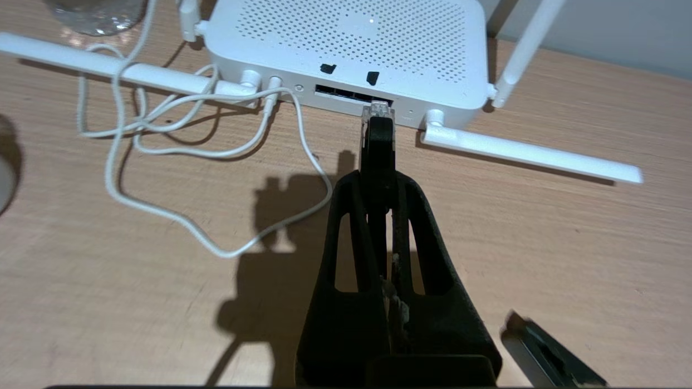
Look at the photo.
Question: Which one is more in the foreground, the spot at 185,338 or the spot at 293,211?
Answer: the spot at 185,338

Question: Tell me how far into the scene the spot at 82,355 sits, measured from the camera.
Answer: 0.196 m

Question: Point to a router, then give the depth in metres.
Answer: 350,38, 0.263 m

